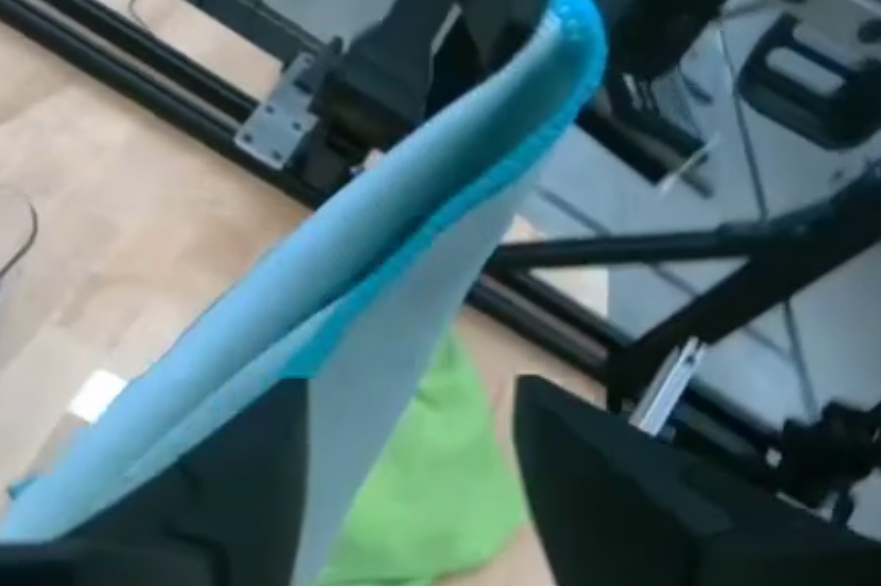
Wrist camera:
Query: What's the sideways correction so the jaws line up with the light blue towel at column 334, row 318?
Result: 0.013 m to the left
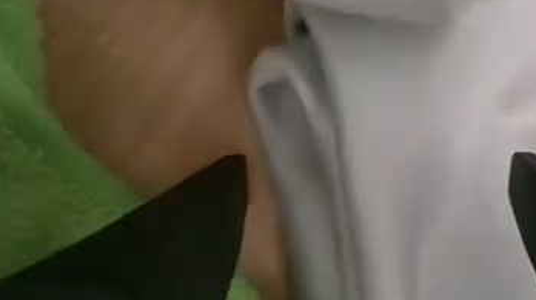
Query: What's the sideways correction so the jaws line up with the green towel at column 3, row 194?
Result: 0.064 m to the left
